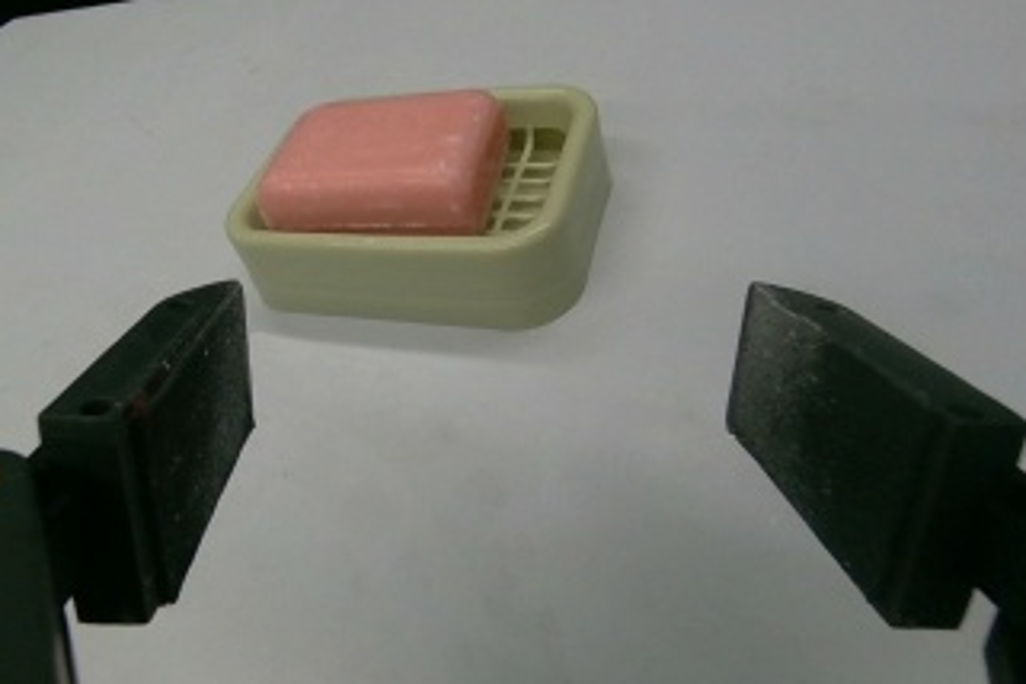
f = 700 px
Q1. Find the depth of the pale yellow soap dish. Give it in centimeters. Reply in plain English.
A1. 20.1 cm, roughly.

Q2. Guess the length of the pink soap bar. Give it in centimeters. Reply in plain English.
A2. close to 7.6 cm

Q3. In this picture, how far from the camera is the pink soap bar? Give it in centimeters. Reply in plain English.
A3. 21.4 cm from the camera.

